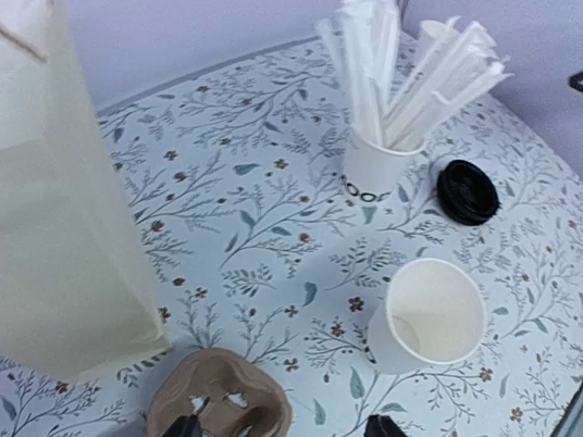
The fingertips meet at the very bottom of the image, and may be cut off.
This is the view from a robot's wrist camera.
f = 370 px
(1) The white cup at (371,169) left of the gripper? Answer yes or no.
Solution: no
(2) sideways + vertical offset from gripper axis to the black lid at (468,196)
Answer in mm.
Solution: 241 millimetres to the right, 44 millimetres down
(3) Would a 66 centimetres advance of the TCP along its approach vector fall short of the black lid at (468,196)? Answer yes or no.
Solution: no
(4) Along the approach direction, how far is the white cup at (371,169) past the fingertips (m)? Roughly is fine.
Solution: approximately 0.31 metres
